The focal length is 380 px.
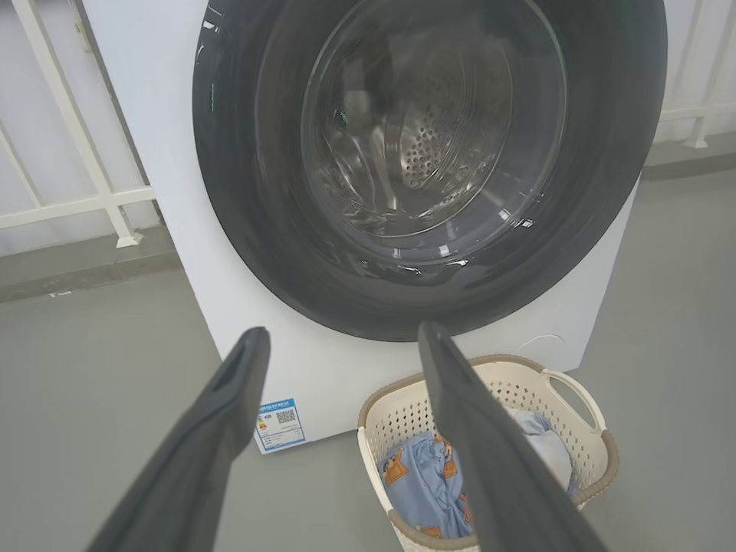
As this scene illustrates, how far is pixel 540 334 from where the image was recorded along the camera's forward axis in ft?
2.035

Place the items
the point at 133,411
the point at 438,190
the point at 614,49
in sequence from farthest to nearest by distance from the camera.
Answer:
the point at 133,411 > the point at 438,190 > the point at 614,49

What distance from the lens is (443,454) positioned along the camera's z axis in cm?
52.5

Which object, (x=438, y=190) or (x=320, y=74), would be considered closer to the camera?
(x=320, y=74)

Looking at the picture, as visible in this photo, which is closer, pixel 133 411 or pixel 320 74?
pixel 320 74

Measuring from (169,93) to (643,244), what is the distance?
120.9 centimetres

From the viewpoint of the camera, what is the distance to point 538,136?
44.5 cm

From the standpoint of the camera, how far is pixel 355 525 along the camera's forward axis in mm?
516

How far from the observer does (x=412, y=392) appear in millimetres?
560

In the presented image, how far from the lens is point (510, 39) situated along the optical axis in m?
0.379

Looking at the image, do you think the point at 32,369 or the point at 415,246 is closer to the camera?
the point at 415,246

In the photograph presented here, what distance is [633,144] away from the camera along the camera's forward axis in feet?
1.375

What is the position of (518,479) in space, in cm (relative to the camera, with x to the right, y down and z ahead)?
(2.6, 3.6, 6.8)

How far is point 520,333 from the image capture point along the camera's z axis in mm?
604

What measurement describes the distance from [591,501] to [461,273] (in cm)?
36.4

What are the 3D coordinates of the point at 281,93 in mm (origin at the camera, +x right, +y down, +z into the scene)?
(-77, -163, 330)

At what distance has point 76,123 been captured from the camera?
87.9 cm

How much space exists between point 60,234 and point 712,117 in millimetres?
2273

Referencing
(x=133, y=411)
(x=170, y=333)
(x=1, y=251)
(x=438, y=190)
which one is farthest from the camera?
(x=1, y=251)

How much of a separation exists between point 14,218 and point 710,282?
1.803 metres

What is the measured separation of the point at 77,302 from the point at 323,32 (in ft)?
3.551

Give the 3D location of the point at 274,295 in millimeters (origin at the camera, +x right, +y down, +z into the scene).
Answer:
(-111, 24, 441)

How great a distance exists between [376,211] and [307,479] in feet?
1.358
